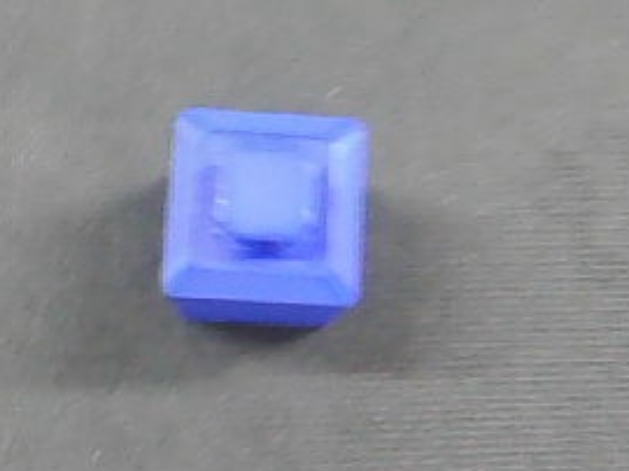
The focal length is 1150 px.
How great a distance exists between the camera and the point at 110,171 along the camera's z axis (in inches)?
14.18

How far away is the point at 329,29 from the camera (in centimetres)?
37.1

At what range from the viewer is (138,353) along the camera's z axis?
353 millimetres

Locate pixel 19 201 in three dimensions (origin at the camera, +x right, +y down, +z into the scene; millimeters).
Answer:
(-90, -11, 357)

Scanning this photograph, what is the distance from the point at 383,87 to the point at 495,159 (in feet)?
0.141

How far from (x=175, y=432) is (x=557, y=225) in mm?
133

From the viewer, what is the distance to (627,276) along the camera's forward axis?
0.364 m

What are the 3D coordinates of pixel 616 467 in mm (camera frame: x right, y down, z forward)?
(91, 69, 357)

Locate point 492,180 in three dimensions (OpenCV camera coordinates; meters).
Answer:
(0.057, -0.017, 0.366)

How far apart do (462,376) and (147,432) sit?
0.095 metres

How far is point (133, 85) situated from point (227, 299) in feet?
0.350

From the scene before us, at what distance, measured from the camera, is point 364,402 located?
35.5 centimetres

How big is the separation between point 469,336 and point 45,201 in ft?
0.447

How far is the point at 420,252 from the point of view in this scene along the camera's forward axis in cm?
36.2

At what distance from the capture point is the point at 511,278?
36.2 cm

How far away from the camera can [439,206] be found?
0.364 m

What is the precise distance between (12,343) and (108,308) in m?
0.029

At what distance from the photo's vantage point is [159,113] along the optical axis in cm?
36.4
